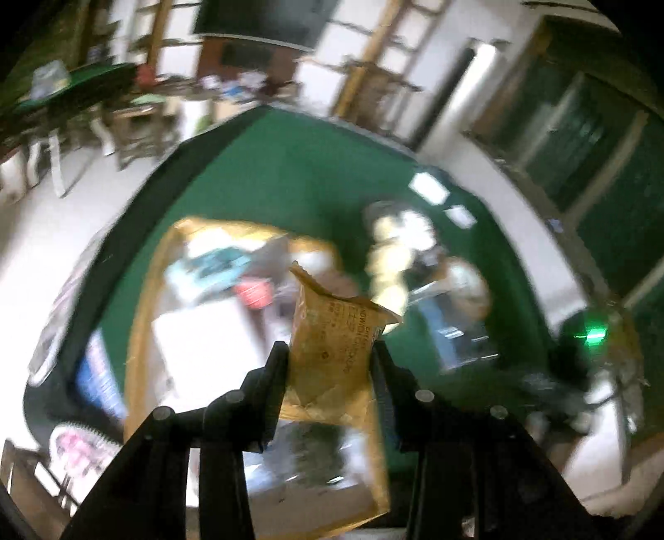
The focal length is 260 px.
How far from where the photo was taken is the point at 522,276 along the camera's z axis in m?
0.588

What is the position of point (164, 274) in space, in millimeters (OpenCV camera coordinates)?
(-152, -5, 202)

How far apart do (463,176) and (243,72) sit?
2473mm

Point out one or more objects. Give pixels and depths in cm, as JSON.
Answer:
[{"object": "crinkly yellow snack packet", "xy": [332, 353], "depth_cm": 10.7}, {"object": "green felt tabletop", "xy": [270, 199], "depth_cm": 35.3}]

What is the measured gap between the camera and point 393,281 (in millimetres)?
307

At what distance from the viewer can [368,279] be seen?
13.02 inches

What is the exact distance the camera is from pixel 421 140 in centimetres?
185.9

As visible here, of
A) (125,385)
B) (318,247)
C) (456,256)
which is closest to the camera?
(125,385)

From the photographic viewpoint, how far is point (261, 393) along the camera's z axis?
0.078m

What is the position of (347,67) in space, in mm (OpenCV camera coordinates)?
(189, -2114, 1915)

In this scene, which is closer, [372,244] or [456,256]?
[372,244]

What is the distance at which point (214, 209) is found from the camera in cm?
30.2

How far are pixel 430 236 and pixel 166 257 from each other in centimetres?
44.0

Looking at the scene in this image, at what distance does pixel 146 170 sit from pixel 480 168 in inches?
92.92

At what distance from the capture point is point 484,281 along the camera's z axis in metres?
0.462

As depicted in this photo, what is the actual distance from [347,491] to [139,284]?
0.263m

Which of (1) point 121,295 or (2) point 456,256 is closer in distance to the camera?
(1) point 121,295

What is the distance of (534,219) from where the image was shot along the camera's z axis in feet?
3.618
